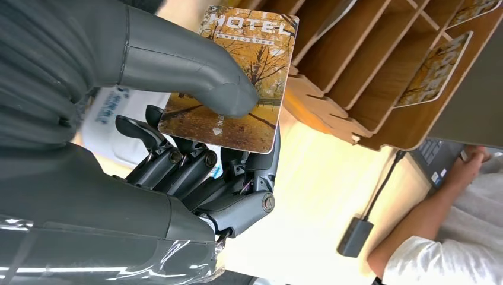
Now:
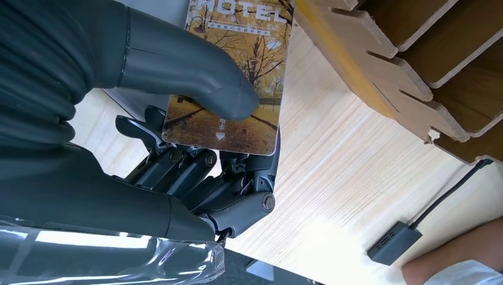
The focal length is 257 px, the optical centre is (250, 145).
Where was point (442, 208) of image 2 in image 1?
[382, 200]
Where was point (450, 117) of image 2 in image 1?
[359, 124]
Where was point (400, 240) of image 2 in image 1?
[359, 232]
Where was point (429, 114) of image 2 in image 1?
[349, 125]
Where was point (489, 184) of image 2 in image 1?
[408, 174]
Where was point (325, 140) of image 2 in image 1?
[287, 159]
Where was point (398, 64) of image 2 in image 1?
[325, 100]
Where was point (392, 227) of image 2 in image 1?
[350, 223]
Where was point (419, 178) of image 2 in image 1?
[359, 178]
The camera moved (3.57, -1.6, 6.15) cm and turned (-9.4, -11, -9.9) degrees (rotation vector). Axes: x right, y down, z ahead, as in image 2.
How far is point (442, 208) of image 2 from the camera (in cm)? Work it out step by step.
In image 1: (382, 200)
Lens distortion: small
Without the rotation = (382, 200) rotated by (9.4, 11, 9.9) degrees = (437, 189)
Shift in y = 189 - 208 = -19 px
Pixels from centre = 189 - 145 = 44 px
Depth = (focal length * move down - pixels from centre * move ahead) / shift = (257 * (-1.6) - 44 * 6.15) / (-19) = (-411.2 - 270.6) / (-19) = -681.8 / (-19) = 35.9 cm
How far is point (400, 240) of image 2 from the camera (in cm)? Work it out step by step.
In image 1: (359, 232)
Lens distortion: small
Without the rotation = (359, 232) rotated by (9.4, 11, 9.9) degrees = (401, 216)
Shift in y = 216 - 240 = -24 px
Pixels from centre = 216 - 145 = 71 px
Depth = (focal length * move down - pixels from centre * move ahead) / shift = (257 * (-1.6) - 71 * 6.15) / (-24) = (-411.2 - 436.65) / (-24) = -847.85 / (-24) = 35.3 cm
